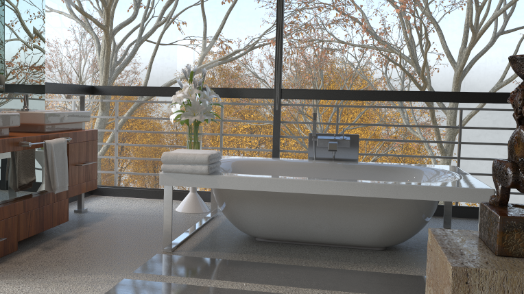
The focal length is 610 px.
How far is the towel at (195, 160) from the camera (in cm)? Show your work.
Edge pixels: (161, 160), (220, 162)
True span ≈ 38.0 cm
Apparent span = √((220 - 161)² + (162 - 160)²) = 59 px
Distance from the camera = focal length × true span / apparent span = 610 × 38.0 / 59 = 392.9 cm
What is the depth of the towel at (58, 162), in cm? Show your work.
Edge pixels: (55, 138), (58, 192)
True span ≈ 36.4 cm
Apparent span = √((58 - 55)² + (192 - 138)²) = 54 px
Distance from the camera = focal length × true span / apparent span = 610 × 36.4 / 54 = 411.2 cm
